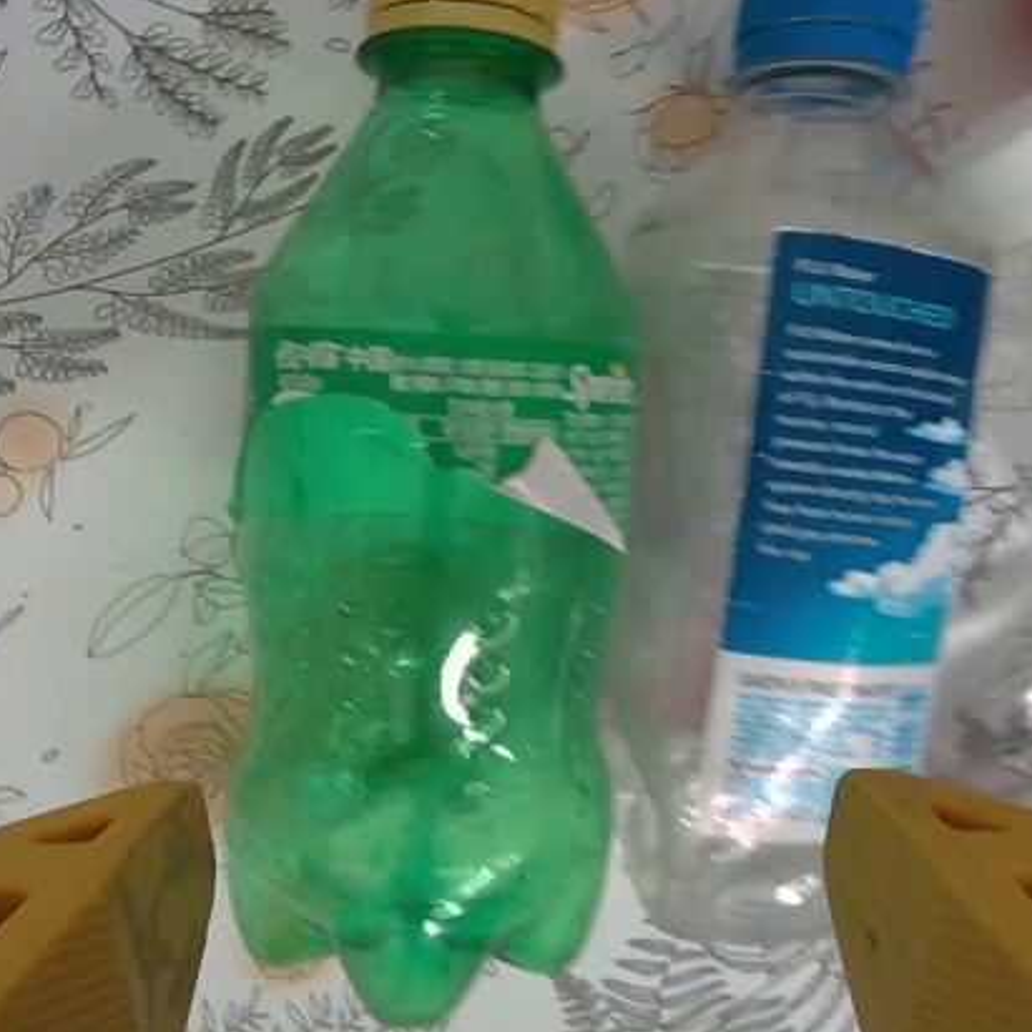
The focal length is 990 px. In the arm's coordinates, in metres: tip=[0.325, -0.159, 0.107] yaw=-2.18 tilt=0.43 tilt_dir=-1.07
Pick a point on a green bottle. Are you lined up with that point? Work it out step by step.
Green bottle: pixel (423, 608)
Going straight down, the gripper lands at: (455, 692)
Gap right in the picture ≈ -0.004 m
Gap up in the picture ≈ 0.013 m
Picture right, in the arm's axes = (cos(yaw), sin(yaw)) = (cos(-2.18), sin(-2.18)) = (-0.572, -0.820)
Picture up, in the arm's axes = (-sin(yaw), cos(yaw)) = (0.820, -0.572)
Move = gap right × picture right + gap up × picture up = -0.004 × (-0.572, -0.820) + 0.013 × (0.820, -0.572) = (0.013, -0.004) m
Goal = tip + move = (0.325, -0.159) + (0.013, -0.004) = (0.338, -0.163) m
Length of the move = √(0.013² + (-0.004)²) = 0.014 m
Lined up (within 0.02 m)? 0.014 < 0.02, so yes
